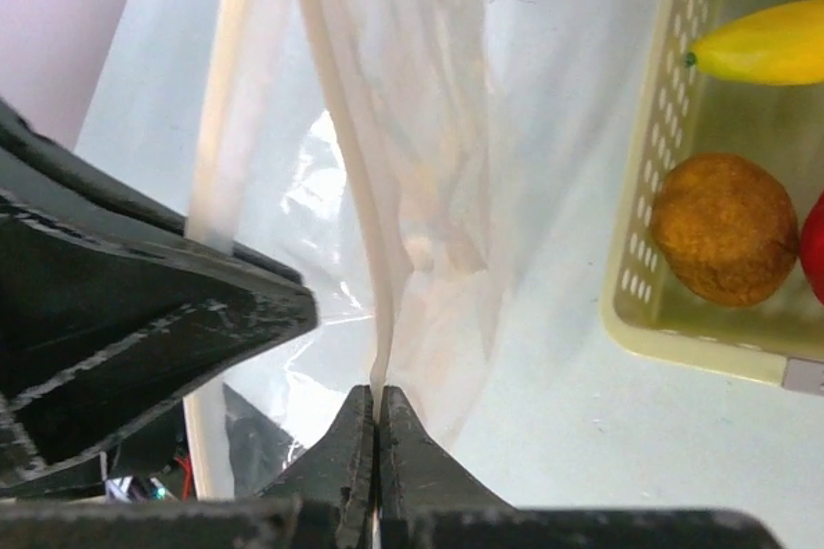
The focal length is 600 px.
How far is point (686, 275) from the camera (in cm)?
24.8
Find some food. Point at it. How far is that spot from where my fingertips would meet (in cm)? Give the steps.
Where the fingertips would meet: pixel (377, 401), depth ≈ 14.9 cm
Food: pixel (730, 228), depth ≈ 22.8 cm
Forward = object depth - fingertip depth = 22.8 - 14.9 = 7.9 cm
Right of the fingertips ≈ 13.6 cm
Down from the fingertips ≈ -5.7 cm
Total distance = sqrt(forward^2 + right^2 + down^2) = sqrt(7.9^2 + 13.6^2 + (-5.7)^2) = 16.7 cm
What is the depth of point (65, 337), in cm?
13.3
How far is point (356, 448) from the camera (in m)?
0.102
